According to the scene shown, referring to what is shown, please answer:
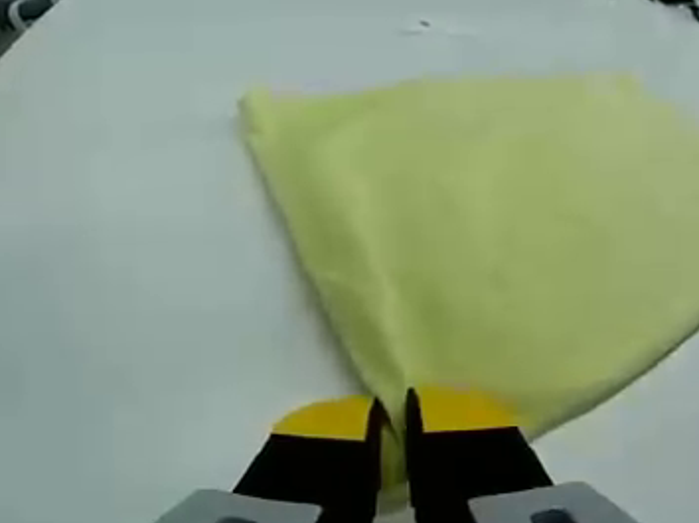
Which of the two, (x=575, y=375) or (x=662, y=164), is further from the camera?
(x=662, y=164)

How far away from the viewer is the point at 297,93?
256mm

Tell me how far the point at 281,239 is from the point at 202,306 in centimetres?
4.5

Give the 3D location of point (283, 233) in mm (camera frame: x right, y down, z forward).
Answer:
(-29, -12, 180)

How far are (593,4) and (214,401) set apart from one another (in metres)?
0.83

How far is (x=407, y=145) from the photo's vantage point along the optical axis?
0.20 m

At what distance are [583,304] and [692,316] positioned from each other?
65 mm

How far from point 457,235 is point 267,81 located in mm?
180

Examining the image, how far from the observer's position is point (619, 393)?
0.431 ft

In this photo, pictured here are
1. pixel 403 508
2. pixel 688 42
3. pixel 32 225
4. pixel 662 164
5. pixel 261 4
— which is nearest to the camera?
pixel 403 508

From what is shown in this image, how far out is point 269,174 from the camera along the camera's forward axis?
0.20 meters

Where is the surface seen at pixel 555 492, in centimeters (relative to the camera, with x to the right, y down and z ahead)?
(3.6, 4.4, 6.1)

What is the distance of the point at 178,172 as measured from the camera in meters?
0.20

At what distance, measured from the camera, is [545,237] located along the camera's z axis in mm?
171

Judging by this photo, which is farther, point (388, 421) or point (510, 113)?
point (510, 113)

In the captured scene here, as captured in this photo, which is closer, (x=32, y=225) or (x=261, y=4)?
(x=32, y=225)

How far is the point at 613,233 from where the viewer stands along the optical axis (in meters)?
0.17

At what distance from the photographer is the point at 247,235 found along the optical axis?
0.18 m

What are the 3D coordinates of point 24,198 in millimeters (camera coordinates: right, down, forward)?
(-187, -28, 185)

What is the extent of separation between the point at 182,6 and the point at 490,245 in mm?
436

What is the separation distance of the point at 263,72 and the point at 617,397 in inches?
11.46

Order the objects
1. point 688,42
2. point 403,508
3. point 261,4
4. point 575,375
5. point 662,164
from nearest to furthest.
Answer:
point 403,508
point 575,375
point 662,164
point 261,4
point 688,42

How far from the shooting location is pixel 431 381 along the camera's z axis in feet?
0.43
